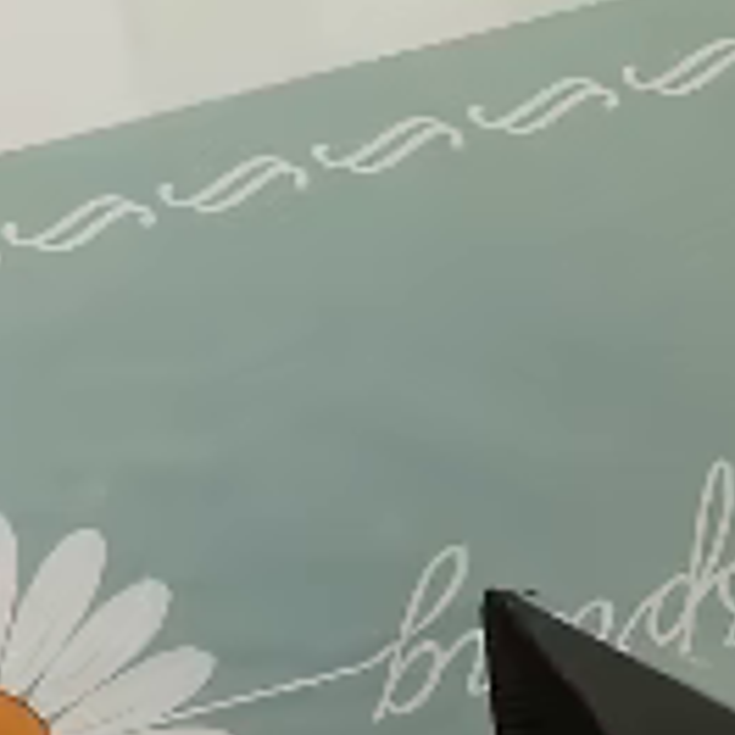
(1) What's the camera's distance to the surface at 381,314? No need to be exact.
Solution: 30 cm.
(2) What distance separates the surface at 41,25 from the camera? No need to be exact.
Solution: 28 cm.
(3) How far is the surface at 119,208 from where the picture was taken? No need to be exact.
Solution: 29 cm.
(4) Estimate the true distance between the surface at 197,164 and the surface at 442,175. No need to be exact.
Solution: 5 cm.
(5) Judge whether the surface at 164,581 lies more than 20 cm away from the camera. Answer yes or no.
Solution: Yes.
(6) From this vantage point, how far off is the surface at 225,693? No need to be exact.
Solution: 31 cm.
